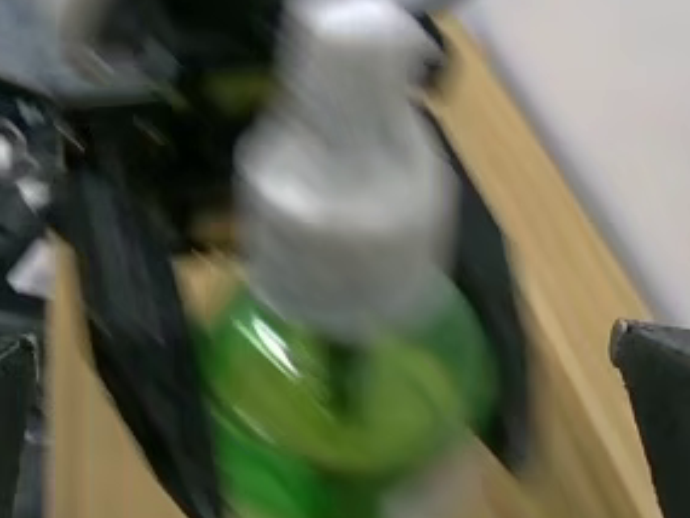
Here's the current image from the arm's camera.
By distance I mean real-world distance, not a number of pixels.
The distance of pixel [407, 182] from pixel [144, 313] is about 2.0in.
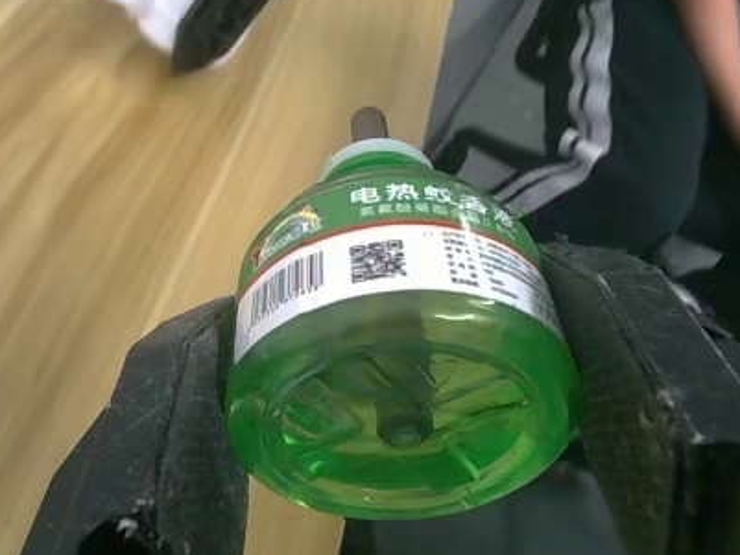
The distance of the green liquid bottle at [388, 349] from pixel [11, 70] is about 11.9in.
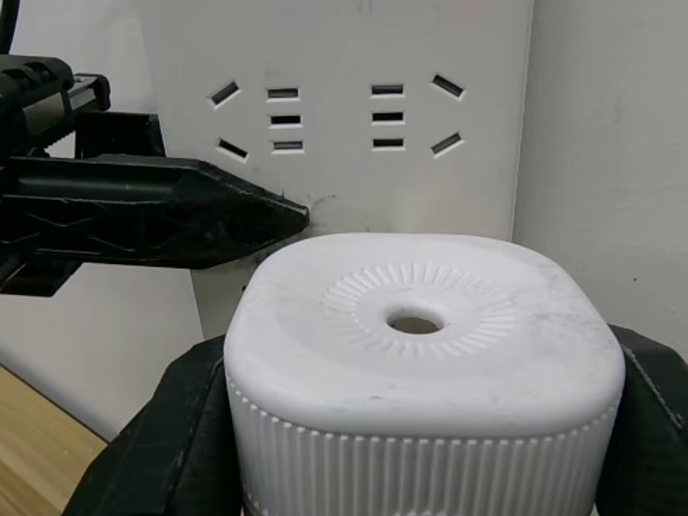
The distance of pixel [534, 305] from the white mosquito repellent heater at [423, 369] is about 1.1in.
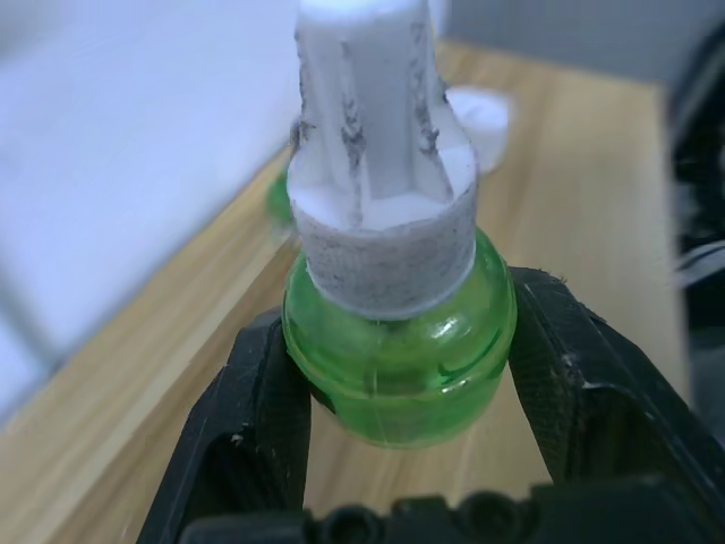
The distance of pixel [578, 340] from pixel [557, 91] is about 15.4in.
